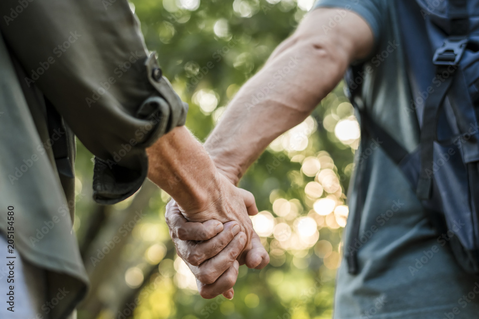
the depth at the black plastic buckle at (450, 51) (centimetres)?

91.6 cm

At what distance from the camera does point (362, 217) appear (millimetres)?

992 mm

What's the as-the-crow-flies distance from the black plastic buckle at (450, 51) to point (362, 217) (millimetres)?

252 mm

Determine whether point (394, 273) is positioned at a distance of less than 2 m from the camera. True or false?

true

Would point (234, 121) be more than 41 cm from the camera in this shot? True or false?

true

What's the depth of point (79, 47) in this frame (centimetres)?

68.3 cm

